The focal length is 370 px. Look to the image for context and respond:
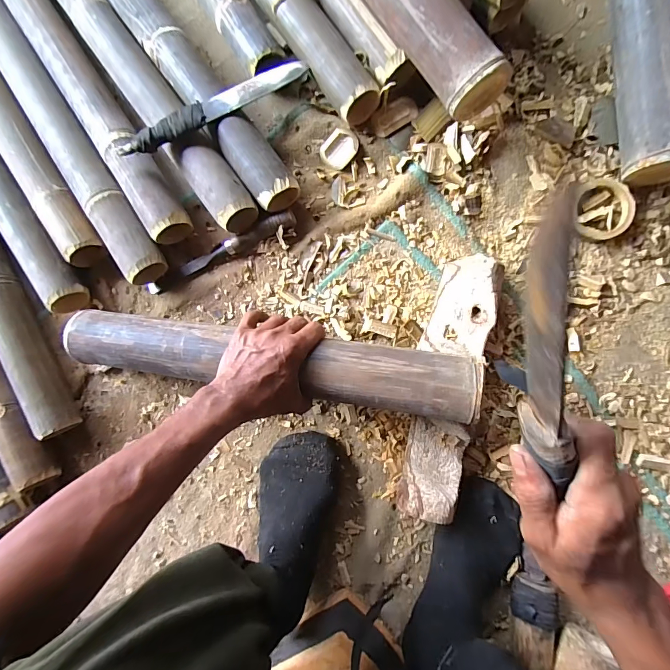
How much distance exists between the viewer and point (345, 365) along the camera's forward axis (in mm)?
424

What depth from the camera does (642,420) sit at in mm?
485

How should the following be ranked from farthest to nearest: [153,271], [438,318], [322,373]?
[153,271]
[438,318]
[322,373]

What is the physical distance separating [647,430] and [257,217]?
0.597 m

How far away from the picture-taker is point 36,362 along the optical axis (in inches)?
21.23

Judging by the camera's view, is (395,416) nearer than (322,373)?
No

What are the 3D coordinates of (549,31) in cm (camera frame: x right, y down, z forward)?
(29.9, -42.1, 52.0)

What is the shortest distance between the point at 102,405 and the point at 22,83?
48.6 cm

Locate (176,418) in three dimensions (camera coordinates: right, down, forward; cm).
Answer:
(-15.4, 8.1, 36.5)

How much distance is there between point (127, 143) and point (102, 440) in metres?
0.426

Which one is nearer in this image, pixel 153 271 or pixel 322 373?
pixel 322 373

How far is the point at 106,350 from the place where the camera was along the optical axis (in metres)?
0.497

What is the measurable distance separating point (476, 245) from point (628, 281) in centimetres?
20.1

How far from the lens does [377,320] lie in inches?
20.63

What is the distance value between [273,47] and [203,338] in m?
0.406

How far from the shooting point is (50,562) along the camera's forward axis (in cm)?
26.0

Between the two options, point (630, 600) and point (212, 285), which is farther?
point (212, 285)

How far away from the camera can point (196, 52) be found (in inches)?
22.68

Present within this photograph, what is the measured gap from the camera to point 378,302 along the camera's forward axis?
0.526m

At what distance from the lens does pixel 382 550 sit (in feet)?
1.673

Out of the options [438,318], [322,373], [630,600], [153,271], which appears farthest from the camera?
[153,271]

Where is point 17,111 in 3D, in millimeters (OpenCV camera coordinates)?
(-466, -328, 549)

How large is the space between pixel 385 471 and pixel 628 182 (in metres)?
0.489
